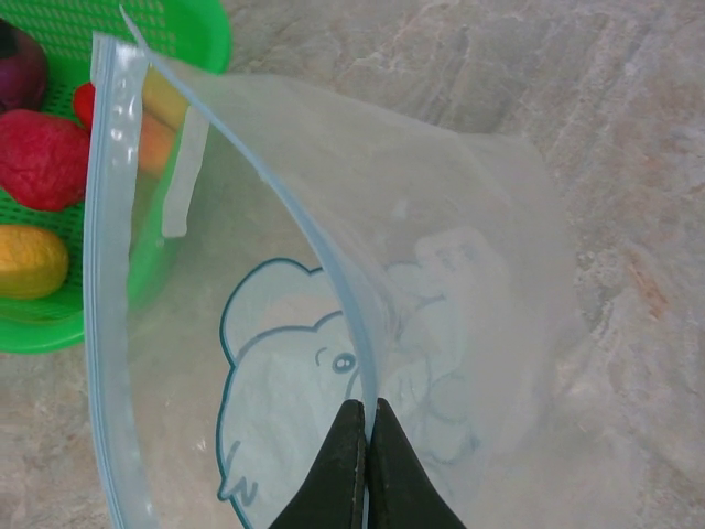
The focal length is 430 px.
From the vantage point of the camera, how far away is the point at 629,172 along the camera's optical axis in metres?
0.366

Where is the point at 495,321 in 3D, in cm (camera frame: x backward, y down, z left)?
(-33.6, 4.4, -10.8)

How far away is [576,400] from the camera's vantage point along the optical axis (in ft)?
1.034

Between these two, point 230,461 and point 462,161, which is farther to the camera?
point 462,161

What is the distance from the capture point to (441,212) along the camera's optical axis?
1.165 feet

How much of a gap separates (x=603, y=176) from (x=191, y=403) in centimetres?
38.0

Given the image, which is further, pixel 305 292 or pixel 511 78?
pixel 511 78

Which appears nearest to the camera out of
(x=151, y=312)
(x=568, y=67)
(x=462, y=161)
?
(x=151, y=312)

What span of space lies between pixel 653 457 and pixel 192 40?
452 millimetres

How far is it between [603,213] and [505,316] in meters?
0.123

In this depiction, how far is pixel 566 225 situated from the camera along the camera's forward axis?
352 mm

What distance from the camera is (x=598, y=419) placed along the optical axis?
31.2 centimetres

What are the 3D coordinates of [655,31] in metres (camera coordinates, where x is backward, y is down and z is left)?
(-0.407, -0.223, -0.285)

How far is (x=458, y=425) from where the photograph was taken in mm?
316

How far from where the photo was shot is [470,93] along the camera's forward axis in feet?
1.265

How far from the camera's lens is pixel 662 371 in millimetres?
322

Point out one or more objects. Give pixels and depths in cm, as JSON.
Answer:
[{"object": "bag", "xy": [441, 219], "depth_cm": 35.4}]

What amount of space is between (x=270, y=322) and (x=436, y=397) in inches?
5.37
